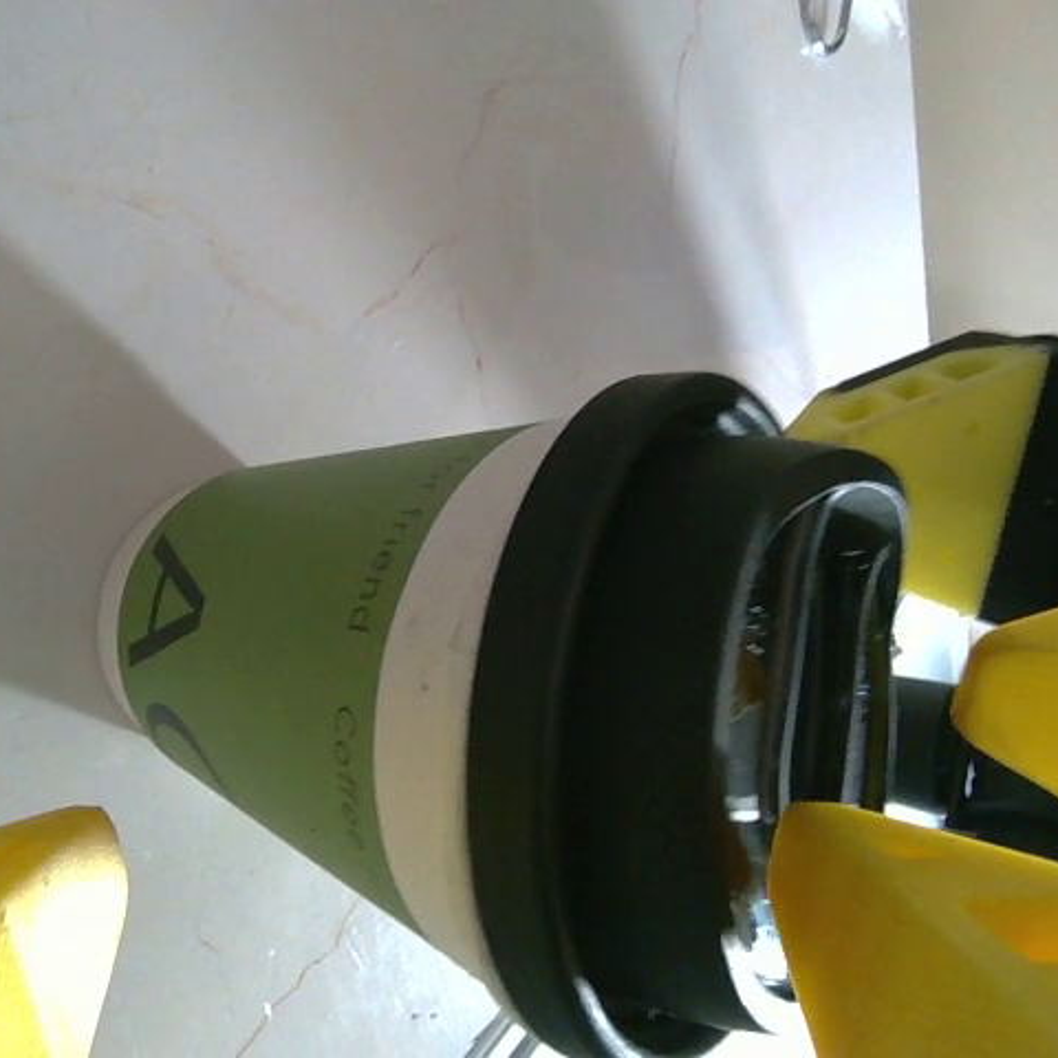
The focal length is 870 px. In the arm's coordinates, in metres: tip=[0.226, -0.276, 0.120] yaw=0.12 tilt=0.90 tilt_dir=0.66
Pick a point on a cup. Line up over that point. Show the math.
Cup: at (322, 684)
Where the gripper would land: (445, 850)
Error right in the image ≈ 0.001 m
Error up in the image ≈ 0.015 m
Image right, in the arm's axes = (cos(yaw), sin(yaw)) = (cos(0.12), sin(0.12)) = (0.993, 0.120)
Image up, in the arm's axes = (-sin(yaw), cos(yaw)) = (-0.120, 0.993)
Move = error right × image right + error up × image up = 0.001 × (0.993, 0.120) + 0.015 × (-0.120, 0.993) = (-0.001, 0.015) m
Goal = tip + move = (0.226, -0.276) + (-0.001, 0.015) = (0.225, -0.261) m
Length of the move = √((-0.001)² + 0.015²) = 0.015 m
Already lined up (within 0.02 m)? 0.015 < 0.02, so yes
